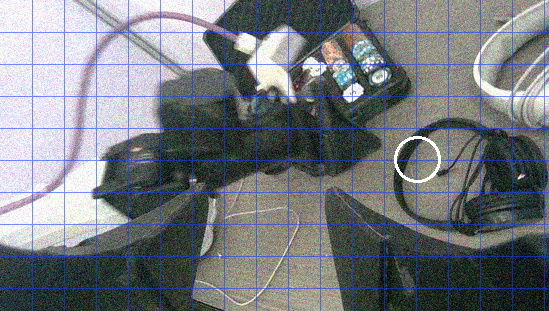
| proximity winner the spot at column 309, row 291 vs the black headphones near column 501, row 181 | The black headphones near column 501, row 181 |
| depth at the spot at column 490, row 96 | 35.3 centimetres |
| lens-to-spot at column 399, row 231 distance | 8.5 centimetres |
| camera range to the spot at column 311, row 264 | 47.3 centimetres |
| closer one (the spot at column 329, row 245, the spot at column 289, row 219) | The spot at column 329, row 245 |
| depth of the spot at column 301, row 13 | 63.1 centimetres |
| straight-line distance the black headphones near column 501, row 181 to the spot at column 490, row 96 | 11.5 centimetres |
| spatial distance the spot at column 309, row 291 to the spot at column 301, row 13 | 57.4 centimetres |
